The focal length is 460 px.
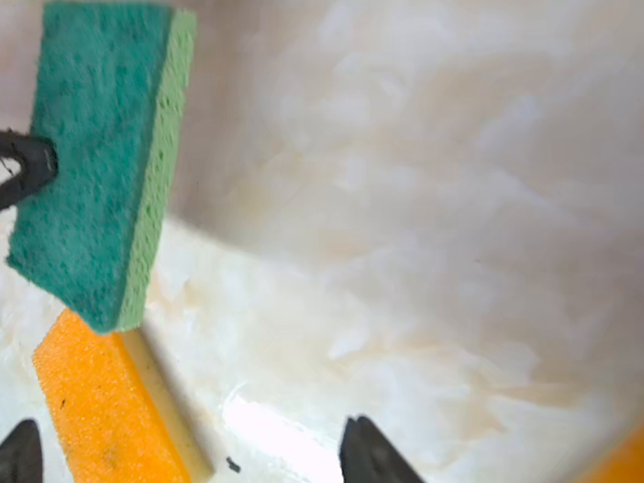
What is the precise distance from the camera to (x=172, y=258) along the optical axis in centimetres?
24.3

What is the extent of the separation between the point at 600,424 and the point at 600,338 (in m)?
0.023

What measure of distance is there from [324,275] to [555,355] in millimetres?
78

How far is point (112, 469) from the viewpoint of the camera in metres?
0.227

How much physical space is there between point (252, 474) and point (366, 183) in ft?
0.423

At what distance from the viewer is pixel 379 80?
0.665 feet

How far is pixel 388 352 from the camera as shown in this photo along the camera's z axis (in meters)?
0.197

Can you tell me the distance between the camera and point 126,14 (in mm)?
147

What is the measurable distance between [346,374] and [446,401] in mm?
36

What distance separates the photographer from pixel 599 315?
0.173 metres

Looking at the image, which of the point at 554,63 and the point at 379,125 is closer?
the point at 554,63

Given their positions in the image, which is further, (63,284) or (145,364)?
(145,364)

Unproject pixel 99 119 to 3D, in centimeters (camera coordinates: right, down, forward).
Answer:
(-8.2, -4.2, 15.6)

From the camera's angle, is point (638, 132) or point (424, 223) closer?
point (638, 132)

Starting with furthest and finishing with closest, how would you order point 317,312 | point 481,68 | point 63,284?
1. point 317,312
2. point 481,68
3. point 63,284

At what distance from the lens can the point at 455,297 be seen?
0.189 m

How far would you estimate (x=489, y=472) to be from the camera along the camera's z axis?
0.600ft

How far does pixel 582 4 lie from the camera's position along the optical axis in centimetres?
17.7

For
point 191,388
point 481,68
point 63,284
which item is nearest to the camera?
point 63,284

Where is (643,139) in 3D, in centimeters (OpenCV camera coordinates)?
(9.2, -3.1, 17.0)

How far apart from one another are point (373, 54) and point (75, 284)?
0.152m

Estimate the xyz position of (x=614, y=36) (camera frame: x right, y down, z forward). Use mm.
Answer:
(89, -63, 174)
